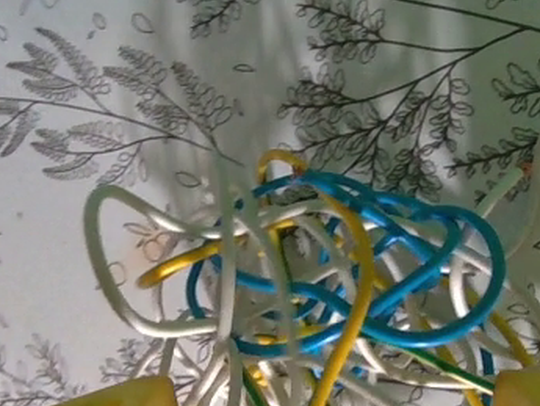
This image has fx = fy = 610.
Does the gap between the lens and the point at (306, 246) exceed 6 cm? (yes/no) Answer: Yes
Does the gap between the lens and the point at (16, 108) exceed 6.7 cm? (yes/no) Answer: Yes
Does the gap between the lens and the point at (99, 108) exceed 11 cm? (yes/no) Answer: Yes
Does the gap between the lens and the point at (61, 281) exceed 37 cm? (yes/no) Answer: No
Does the gap between the lens and the point at (457, 166) exceed 20 cm? (yes/no) Answer: No
Does the gap between the lens and the point at (526, 386) exceed 10 cm? (yes/no) Answer: No
What's the distance to the point at (55, 104) from the camera position? No need to be exact. Answer: 15 cm
For the log: distance between the point at (16, 108) and the point at (99, 108)? No need to be exact. Answer: 3 cm
